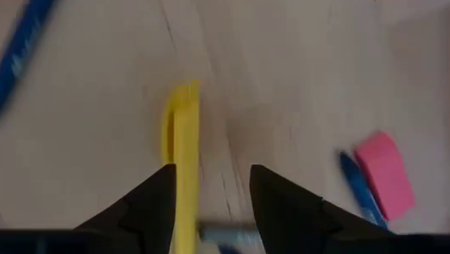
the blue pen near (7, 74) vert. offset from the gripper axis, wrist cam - up 4.0 centimetres
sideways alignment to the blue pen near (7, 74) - left 8.4 centimetres
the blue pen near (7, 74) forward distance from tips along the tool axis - 1.1 centimetres
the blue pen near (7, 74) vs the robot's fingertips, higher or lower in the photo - higher
